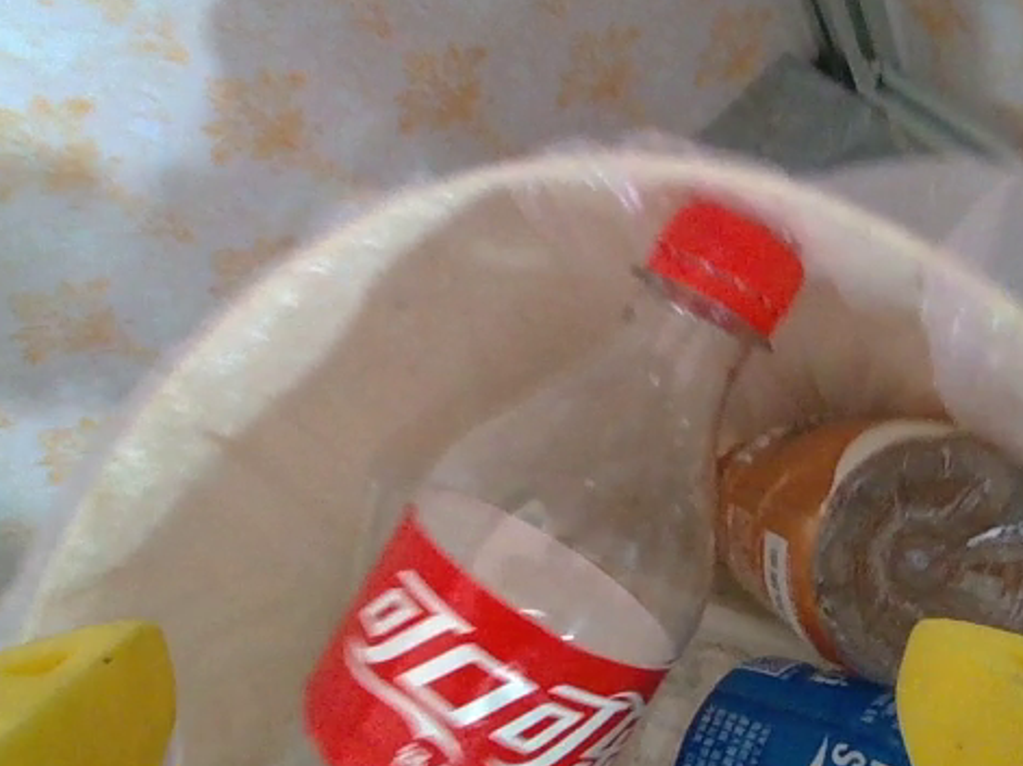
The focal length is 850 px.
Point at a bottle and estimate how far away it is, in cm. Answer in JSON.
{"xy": [531, 602], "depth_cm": 14.9}
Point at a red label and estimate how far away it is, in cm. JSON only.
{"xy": [468, 725], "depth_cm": 14.8}
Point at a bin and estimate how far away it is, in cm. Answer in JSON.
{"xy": [235, 500], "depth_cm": 25.1}
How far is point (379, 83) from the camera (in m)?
0.42
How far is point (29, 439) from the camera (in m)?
0.46
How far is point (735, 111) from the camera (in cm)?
53.8
